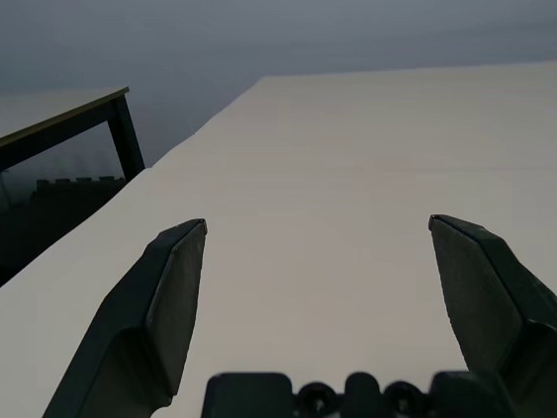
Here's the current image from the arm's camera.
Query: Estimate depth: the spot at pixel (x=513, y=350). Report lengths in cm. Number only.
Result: 7.7
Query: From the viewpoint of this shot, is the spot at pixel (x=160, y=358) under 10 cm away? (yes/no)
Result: Yes.
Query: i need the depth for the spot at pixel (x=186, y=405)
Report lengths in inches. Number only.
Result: 7.5
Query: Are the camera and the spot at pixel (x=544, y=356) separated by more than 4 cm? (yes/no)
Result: Yes.
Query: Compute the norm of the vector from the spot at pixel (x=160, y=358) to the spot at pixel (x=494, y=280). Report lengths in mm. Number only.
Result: 75
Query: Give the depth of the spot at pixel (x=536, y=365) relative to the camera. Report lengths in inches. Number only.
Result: 3.0
